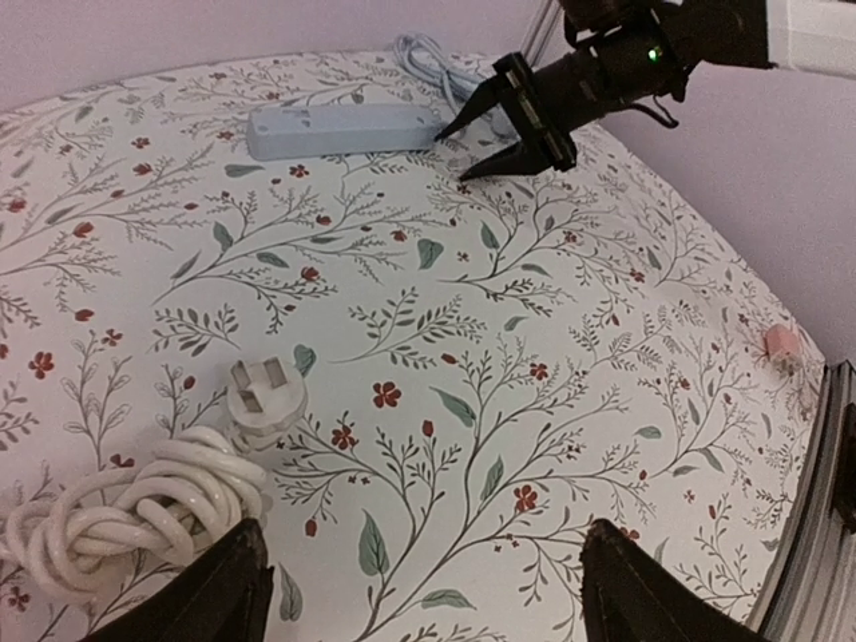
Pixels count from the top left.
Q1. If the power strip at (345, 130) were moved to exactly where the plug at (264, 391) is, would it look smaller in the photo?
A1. No.

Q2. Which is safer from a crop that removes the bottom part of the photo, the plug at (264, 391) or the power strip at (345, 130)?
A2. The power strip.

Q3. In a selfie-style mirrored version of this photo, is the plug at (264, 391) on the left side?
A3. No.

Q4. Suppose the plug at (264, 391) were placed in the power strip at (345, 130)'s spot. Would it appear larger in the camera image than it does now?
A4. No.

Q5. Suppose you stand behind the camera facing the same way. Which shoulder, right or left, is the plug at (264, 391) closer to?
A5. Left.

